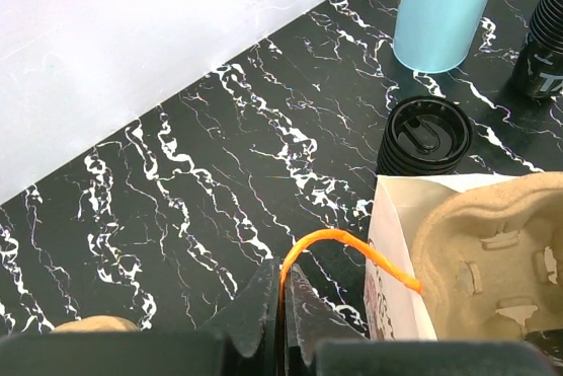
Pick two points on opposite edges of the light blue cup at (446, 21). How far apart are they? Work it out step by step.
Actual size ≈ 10.0 cm
Opposite edges: (397, 16), (477, 25)
Size in the image = √((477 − 397)² + (25 − 16)²) = 81 px
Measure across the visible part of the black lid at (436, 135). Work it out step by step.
Actual size ≈ 9.0 cm
Opposite edges: (384, 135), (471, 135)
Size in the image = 471 − 384 = 87 px
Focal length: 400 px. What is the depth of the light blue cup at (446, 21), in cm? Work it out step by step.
Distance from the camera = focal length × actual size ÷ size in the image = 400 × 10.0 ÷ 81 = 49.4 cm
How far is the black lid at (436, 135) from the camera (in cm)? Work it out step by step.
Distance from the camera = focal length × actual size ÷ size in the image = 400 × 9.0 ÷ 87 = 41.4 cm
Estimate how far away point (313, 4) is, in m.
0.623
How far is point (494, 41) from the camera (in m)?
0.557
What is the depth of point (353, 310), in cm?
44.3
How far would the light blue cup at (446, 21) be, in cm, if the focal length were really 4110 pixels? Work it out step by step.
Distance from the camera = focal length × actual size ÷ size in the image = 4110 × 10.0 ÷ 81 = 507.4 cm
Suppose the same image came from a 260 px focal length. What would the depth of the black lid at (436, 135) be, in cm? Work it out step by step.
Distance from the camera = focal length × actual size ÷ size in the image = 260 × 9.0 ÷ 87 = 26.9 cm
